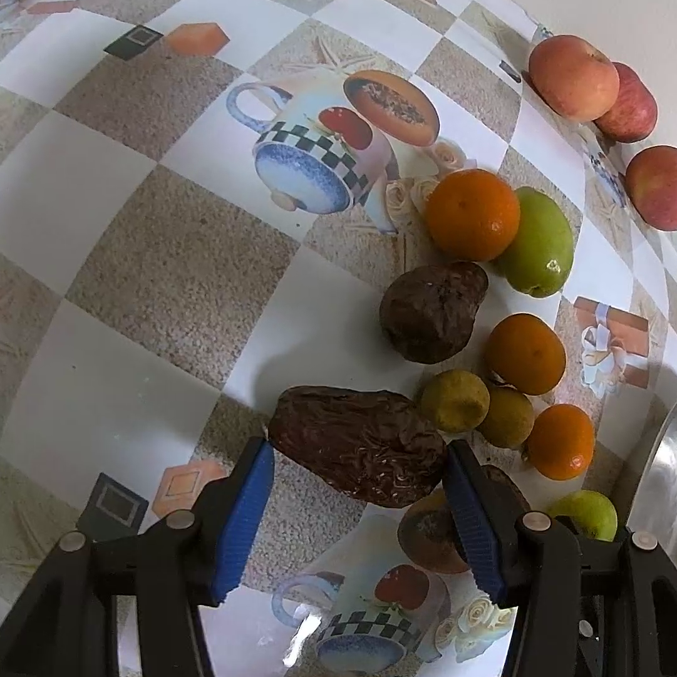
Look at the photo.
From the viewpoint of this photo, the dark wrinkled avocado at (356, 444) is 11 centimetres away.
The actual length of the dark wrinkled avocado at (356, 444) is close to 6 centimetres.
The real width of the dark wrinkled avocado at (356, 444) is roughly 3 centimetres.
